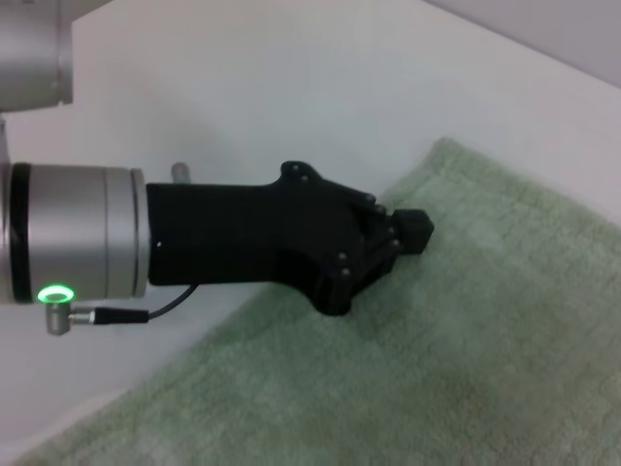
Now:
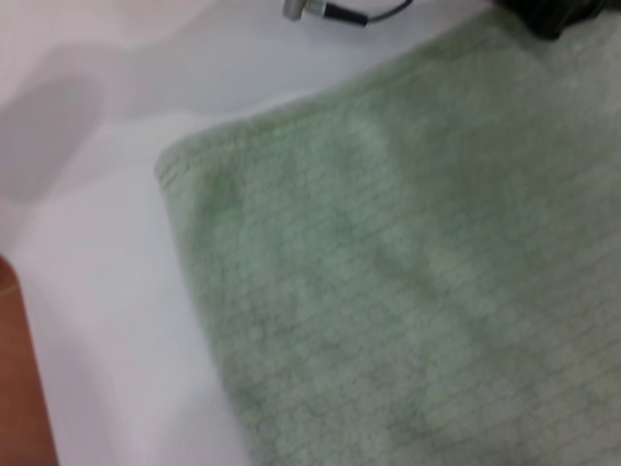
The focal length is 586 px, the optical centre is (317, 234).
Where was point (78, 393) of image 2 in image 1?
out of view
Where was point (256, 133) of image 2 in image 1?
out of view
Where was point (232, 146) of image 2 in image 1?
out of view
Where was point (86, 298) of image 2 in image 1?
out of view
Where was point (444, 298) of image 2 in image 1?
out of view
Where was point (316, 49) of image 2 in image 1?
[103, 349]
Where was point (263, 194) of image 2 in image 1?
out of view
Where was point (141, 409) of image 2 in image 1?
out of view
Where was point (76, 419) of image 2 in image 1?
out of view
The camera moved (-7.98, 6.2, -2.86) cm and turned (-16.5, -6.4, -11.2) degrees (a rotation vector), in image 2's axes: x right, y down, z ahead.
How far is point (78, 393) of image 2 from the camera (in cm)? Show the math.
In image 1: out of view, so can't triangulate
Depth by eye: about 29.6 cm
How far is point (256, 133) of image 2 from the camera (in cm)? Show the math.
In image 1: out of view, so can't triangulate
Depth by eye: about 33.1 cm
